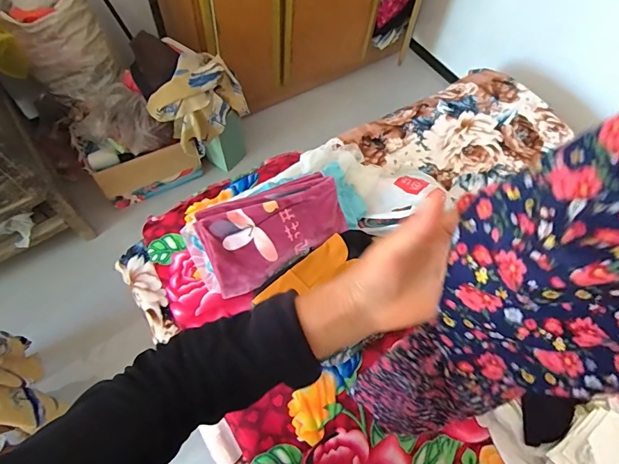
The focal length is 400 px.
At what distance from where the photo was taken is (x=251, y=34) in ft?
5.12

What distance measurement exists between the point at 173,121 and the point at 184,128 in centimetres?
5.8

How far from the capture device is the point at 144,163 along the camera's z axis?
5.169 ft

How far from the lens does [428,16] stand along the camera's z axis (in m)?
1.92

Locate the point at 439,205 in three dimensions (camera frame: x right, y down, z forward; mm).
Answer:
(84, -17, 261)

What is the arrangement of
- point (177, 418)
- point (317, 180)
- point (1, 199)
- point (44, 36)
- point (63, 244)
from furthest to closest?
point (63, 244), point (44, 36), point (1, 199), point (317, 180), point (177, 418)

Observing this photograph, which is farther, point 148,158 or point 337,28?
point 337,28

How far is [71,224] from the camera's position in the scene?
5.135ft

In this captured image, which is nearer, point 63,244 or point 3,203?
point 3,203

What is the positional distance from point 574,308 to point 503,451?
2.663 feet

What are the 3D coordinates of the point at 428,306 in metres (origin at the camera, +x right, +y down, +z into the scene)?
(0.092, 0.058, 0.316)

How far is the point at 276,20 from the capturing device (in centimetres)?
156.5

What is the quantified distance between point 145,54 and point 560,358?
57.07 inches

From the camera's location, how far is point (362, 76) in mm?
2012

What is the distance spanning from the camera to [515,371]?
30.1cm

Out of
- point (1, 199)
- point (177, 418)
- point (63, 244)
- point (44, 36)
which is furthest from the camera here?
point (63, 244)

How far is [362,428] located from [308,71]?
1.58 metres

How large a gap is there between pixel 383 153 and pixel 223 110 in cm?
61.9

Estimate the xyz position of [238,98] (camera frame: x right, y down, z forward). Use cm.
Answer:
(-28.1, -52.6, 158.3)

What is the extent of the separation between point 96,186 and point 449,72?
168.7 cm

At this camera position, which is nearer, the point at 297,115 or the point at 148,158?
the point at 148,158

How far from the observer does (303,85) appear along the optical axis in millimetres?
1971

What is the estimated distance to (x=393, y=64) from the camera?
1.97 metres
